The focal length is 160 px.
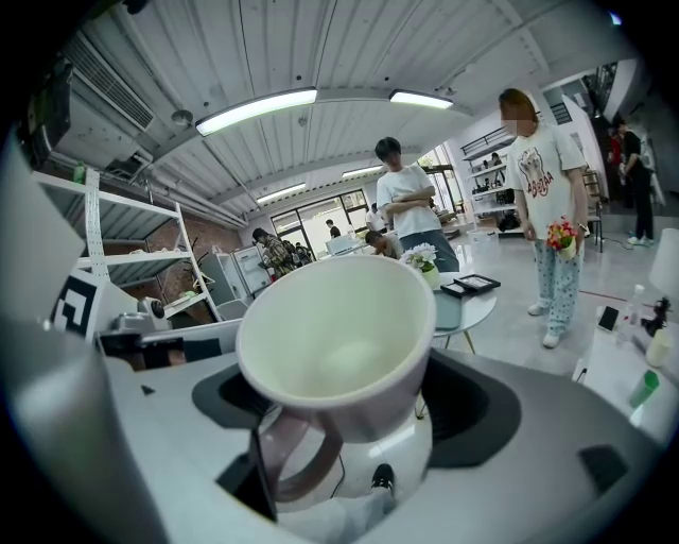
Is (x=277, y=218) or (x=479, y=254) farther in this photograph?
(x=277, y=218)

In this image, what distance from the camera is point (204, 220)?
2.652m

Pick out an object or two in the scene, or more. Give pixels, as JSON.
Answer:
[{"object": "cup", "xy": [337, 338]}]

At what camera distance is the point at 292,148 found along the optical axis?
2.359m

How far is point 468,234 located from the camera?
2.823 meters

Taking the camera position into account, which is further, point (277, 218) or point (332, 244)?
point (277, 218)

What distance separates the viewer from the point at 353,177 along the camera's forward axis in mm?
4600

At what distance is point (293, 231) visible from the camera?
4.532 metres

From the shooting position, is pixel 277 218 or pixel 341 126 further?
pixel 277 218

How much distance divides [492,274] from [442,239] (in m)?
1.324

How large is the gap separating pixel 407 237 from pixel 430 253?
607 millimetres

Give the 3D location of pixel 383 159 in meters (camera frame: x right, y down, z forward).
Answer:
(0.310, -0.872, 1.089)

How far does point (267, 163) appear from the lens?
2.489 meters

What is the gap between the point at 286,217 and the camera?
4.431 meters

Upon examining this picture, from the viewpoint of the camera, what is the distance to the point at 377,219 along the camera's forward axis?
3826mm

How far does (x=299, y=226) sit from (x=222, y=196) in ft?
7.366

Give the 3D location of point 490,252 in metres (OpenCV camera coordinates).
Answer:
(2.514, -0.326, 2.170)

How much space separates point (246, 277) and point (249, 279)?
0.208 ft
